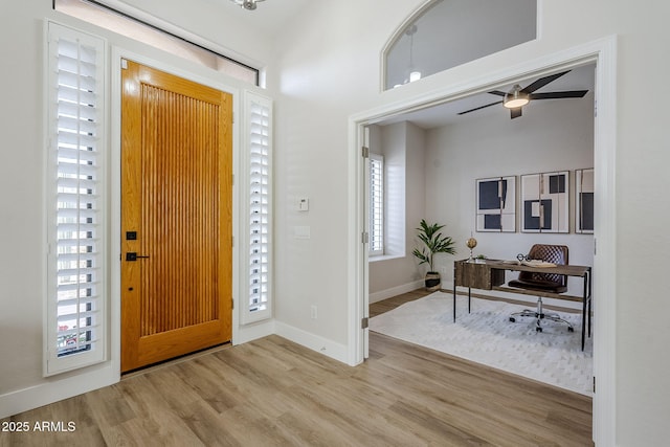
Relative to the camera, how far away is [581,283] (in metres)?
4.66

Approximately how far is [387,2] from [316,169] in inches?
60.8

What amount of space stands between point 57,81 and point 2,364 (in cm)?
198

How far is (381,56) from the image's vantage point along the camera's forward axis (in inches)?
102

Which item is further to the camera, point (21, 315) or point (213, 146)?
point (213, 146)

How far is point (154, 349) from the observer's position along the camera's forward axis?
2.70m

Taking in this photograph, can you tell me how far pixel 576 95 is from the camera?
11.8 ft

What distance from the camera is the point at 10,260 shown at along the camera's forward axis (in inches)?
81.4

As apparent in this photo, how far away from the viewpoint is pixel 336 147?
9.69 feet

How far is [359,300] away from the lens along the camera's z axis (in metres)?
2.82

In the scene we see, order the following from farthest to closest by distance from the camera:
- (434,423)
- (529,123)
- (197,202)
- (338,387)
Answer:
(529,123)
(197,202)
(338,387)
(434,423)

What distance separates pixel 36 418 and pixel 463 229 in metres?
6.03

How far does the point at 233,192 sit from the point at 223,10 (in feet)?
6.13

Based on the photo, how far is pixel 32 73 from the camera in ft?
6.98

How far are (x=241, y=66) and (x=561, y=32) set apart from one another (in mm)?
3020

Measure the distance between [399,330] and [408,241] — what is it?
245cm

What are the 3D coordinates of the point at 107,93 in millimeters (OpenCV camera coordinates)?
(-1808, -1031, 2420)

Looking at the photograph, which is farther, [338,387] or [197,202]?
[197,202]

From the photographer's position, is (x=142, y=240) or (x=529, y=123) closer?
(x=142, y=240)

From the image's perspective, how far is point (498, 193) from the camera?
5.43 metres

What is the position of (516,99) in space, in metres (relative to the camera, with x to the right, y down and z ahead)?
(1.97, -1.34, 3.31)

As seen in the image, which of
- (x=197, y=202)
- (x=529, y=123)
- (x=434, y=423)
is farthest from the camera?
(x=529, y=123)

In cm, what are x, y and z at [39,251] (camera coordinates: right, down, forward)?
(-209, 20, 216)
